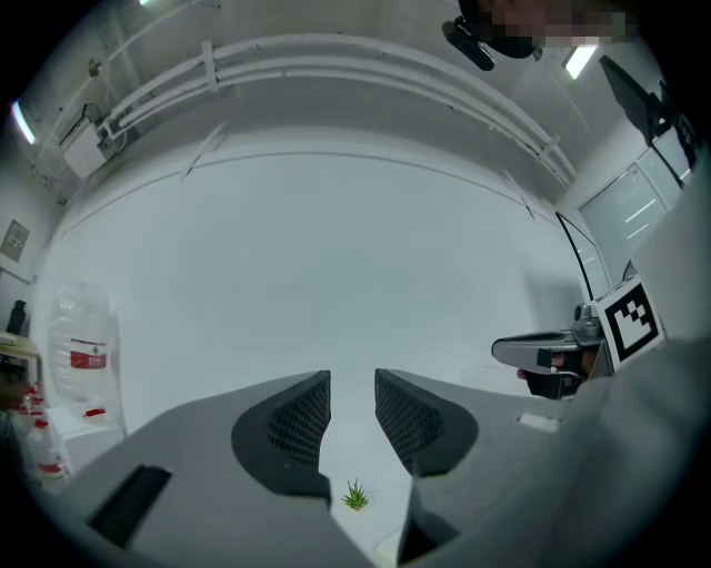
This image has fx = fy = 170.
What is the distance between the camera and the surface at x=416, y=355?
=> The camera is 18.9 in from the surface at x=416, y=355.
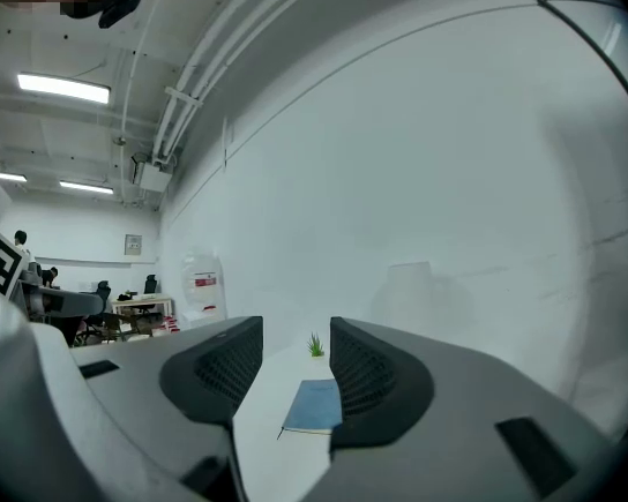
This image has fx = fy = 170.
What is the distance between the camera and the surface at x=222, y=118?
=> The camera is 60.1 in from the surface at x=222, y=118.
